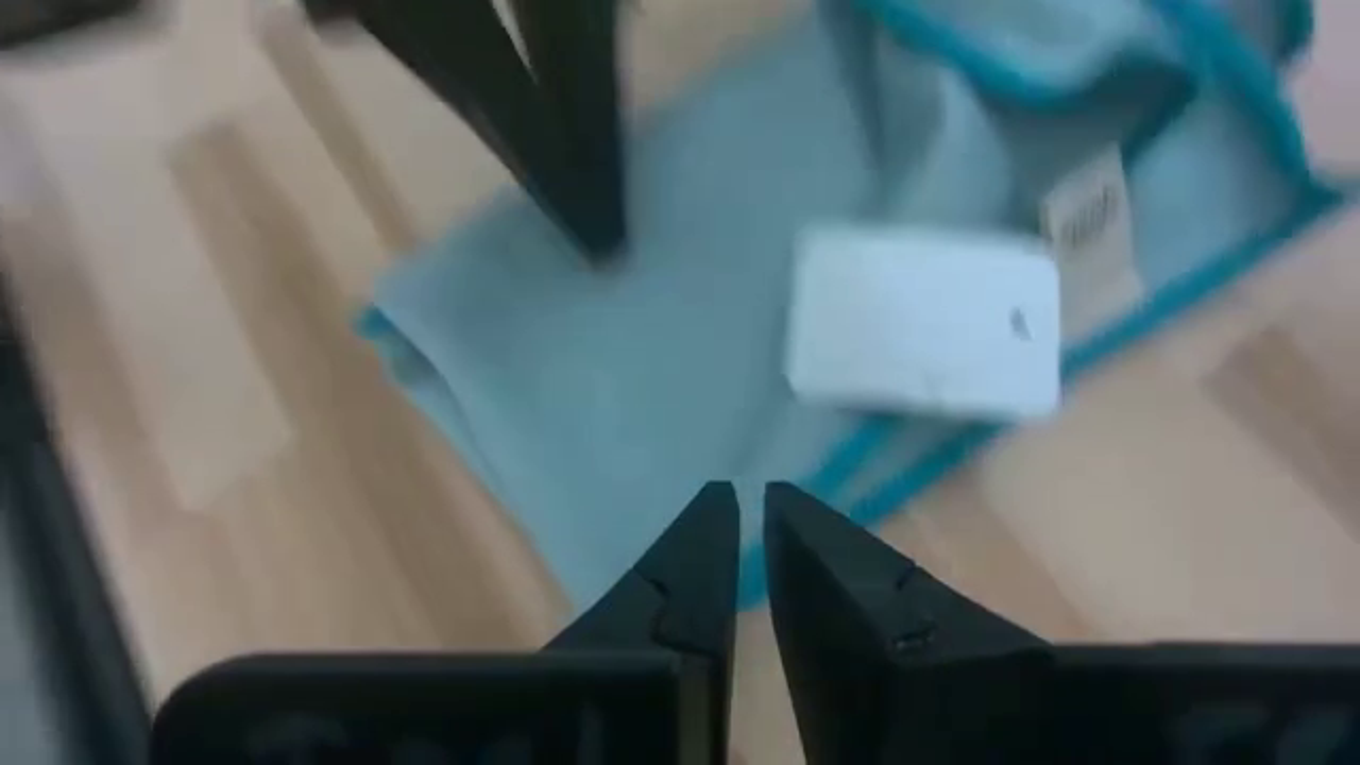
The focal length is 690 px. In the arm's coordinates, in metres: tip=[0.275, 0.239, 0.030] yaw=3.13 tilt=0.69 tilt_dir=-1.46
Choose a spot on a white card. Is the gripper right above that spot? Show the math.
White card: at (925, 321)
Going straight down, the gripper lands at: (753, 533)
Gap right in the image: about 0.035 m
Gap up in the image: about 0.037 m
Image right, in the arm's axes = (cos(yaw), sin(yaw)) = (cos(3.13), sin(3.13)) = (-1.000, 0.012)
Image up, in the arm's axes = (-sin(yaw), cos(yaw)) = (-0.012, -1.000)
Move = gap right * image right + gap up * image up = 0.035 * (-1.000, 0.012) + 0.037 * (-0.012, -1.000) = (-0.035, -0.037) m
Goal = tip + move = (0.275, 0.239) + (-0.035, -0.037) = (0.240, 0.202) m
Distance to move = sqrt((-0.035)^2 + (-0.037)^2) = 0.051 m
Lined up (within 0.02 m)? 0.051 >= 0.02, so no
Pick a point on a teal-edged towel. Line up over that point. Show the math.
Teal-edged towel: at (638, 362)
Going straight down, the gripper lands at: (753, 533)
Gap right in the image: about -0.026 m
Gap up in the image: about 0.041 m
Image right, in the arm's axes = (cos(yaw), sin(yaw)) = (cos(3.13), sin(3.13)) = (-1.000, 0.012)
Image up, in the arm's axes = (-sin(yaw), cos(yaw)) = (-0.012, -1.000)
Move = gap right * image right + gap up * image up = -0.026 * (-1.000, 0.012) + 0.041 * (-0.012, -1.000) = (0.026, -0.041) m
Goal = tip + move = (0.275, 0.239) + (0.026, -0.041) = (0.301, 0.198) m
Distance to move = sqrt(0.026^2 + (-0.041)^2) = 0.049 m
Already lined up (within 0.02 m)? 0.049 >= 0.02, so no
